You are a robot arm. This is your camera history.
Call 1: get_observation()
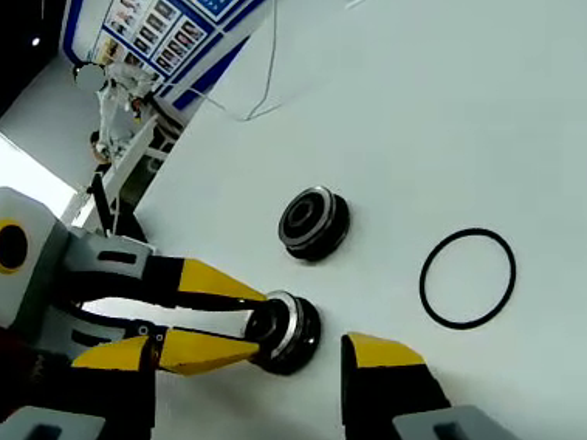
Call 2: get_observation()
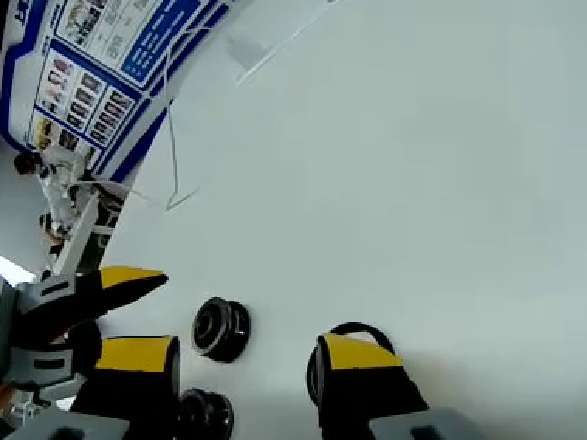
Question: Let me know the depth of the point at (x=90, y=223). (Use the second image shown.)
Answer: about 1785 mm

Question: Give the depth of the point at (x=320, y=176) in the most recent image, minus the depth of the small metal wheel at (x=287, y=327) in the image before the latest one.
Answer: 71 mm

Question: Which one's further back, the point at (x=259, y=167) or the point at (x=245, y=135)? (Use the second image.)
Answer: the point at (x=245, y=135)

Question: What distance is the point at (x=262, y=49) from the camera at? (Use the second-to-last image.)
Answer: about 649 mm

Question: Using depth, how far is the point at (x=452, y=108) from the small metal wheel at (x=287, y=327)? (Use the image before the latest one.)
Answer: about 156 mm

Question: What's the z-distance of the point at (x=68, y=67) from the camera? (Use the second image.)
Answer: about 2233 mm

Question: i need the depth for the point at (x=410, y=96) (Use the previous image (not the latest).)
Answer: about 211 mm

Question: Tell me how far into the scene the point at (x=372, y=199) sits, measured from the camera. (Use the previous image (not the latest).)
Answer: about 190 mm

